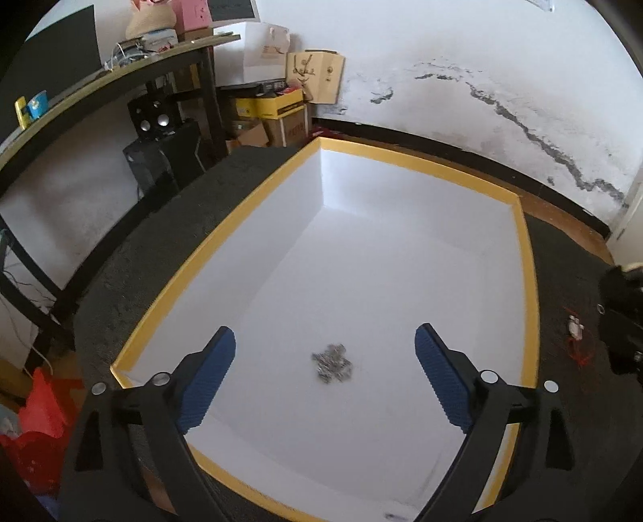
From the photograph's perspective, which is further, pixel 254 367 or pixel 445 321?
pixel 445 321

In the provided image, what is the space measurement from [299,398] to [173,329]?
11.8cm

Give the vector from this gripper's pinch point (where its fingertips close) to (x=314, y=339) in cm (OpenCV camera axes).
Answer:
(-0.7, 3.9, 9.2)

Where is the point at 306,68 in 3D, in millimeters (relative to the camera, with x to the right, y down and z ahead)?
(-92, -1096, 1091)

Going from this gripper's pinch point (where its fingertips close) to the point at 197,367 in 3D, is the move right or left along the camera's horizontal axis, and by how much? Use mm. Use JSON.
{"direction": "left", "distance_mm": 45}

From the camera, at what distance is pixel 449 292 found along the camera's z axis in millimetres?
246

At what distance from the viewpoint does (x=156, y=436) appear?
0.135 ft

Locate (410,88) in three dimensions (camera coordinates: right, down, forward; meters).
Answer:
(0.499, -0.980, 1.092)

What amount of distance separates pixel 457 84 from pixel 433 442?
4.972ft

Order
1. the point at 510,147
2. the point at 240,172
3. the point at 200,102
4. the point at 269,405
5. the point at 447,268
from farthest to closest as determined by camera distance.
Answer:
the point at 510,147 > the point at 200,102 > the point at 240,172 > the point at 447,268 > the point at 269,405

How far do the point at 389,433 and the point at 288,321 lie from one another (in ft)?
0.468

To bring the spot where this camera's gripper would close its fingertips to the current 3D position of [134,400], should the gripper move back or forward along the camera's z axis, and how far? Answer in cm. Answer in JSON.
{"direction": "back", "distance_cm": 7.7}

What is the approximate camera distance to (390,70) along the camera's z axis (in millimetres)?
1052

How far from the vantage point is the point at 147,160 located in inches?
29.65

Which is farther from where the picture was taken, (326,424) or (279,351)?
(279,351)

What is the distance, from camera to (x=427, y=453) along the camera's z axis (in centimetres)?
14.8

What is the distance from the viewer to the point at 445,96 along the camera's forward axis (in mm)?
1032

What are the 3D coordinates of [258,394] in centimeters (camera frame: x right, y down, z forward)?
(-5.6, 11.8, 18.9)

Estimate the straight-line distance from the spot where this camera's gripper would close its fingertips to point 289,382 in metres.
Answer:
0.103

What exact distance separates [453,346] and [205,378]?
0.723ft

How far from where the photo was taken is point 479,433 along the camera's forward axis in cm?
4.3

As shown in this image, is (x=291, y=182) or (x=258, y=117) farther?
(x=258, y=117)

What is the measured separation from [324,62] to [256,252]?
1361 mm

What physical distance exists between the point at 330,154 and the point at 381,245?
12.6 centimetres

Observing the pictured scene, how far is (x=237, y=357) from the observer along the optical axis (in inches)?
8.29

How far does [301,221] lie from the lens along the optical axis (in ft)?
0.965

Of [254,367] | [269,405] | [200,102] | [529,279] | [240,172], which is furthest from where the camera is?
[200,102]
